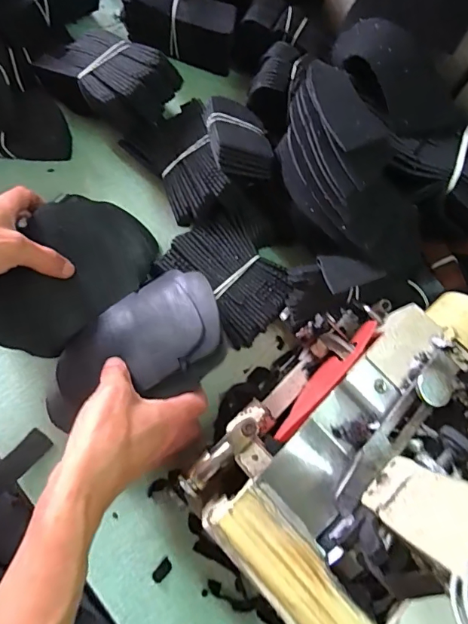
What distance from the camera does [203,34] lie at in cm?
45.1

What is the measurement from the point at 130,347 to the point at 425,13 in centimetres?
37.9

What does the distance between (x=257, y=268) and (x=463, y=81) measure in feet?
0.878

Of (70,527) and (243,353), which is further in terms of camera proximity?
(243,353)

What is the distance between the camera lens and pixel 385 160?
35.9 cm

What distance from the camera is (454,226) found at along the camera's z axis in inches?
15.94

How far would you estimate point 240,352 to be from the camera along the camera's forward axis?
0.460 metres

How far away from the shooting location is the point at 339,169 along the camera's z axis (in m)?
0.339

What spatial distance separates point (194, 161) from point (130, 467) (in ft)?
0.945

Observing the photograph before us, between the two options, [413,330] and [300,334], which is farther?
[300,334]

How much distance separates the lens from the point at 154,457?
13.85 inches

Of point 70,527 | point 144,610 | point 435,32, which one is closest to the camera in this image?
point 70,527

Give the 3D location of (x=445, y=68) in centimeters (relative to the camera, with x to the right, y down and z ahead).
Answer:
(20.6, -23.9, 38.0)

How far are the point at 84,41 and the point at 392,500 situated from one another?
509 mm

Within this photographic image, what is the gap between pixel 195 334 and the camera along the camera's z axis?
0.393 meters

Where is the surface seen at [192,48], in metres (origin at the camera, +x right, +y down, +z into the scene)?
(-0.044, -0.317, 0.486)

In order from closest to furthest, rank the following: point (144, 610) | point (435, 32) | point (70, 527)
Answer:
point (70, 527)
point (435, 32)
point (144, 610)

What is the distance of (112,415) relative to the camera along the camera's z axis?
0.329 m

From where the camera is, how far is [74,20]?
495mm

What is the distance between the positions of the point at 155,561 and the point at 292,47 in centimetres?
51.0

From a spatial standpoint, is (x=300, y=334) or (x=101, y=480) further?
(x=300, y=334)

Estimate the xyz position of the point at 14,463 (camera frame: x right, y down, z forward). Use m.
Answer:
(-0.186, 0.124, 0.423)

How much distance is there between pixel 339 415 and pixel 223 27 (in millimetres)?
404
